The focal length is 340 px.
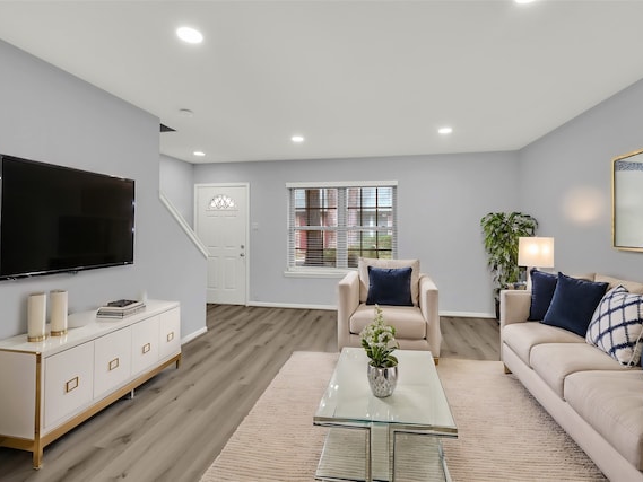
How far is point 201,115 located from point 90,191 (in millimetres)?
1313

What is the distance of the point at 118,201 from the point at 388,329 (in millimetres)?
2485

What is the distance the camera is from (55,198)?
2.37 metres

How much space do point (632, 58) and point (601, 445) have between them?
7.91 ft

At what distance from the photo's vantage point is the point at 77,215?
2.53 m

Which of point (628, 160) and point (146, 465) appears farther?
point (628, 160)

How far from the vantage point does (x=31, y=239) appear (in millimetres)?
2208

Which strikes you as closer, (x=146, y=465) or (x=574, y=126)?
(x=146, y=465)

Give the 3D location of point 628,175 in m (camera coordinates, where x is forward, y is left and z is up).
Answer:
(2.62, -2.45, 0.52)

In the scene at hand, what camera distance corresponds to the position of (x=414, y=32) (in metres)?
1.96

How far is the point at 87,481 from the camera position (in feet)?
5.74

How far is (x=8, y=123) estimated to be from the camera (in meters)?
2.16

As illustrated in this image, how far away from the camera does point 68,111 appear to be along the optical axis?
2.56m

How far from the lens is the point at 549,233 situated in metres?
3.99

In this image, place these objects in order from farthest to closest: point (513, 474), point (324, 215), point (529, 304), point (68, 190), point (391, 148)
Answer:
point (324, 215) → point (391, 148) → point (529, 304) → point (68, 190) → point (513, 474)

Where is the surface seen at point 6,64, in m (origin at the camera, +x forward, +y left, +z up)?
(2.15, 1.96, 1.10)

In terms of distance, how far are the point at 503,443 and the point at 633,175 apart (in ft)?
7.43

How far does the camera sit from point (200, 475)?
1.78 m

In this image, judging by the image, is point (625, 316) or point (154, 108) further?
point (154, 108)

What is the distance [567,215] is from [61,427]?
4668 millimetres

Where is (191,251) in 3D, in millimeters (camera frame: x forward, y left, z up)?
(3957, 1502, -117)

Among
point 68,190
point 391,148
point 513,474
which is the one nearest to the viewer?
point 513,474

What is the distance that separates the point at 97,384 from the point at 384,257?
3.94 m
